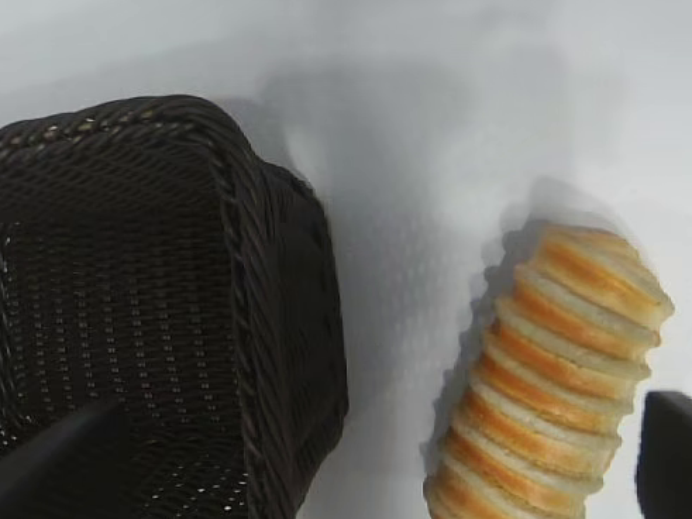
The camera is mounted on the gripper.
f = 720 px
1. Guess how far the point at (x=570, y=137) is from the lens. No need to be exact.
0.30 metres
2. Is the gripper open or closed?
The gripper is open, with its dark fingers apart at opposite sides of the view.
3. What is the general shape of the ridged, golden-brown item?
Elongated and roughly cylindrical
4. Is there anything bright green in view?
No, there is not.
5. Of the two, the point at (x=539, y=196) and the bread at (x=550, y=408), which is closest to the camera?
The bread at (x=550, y=408)
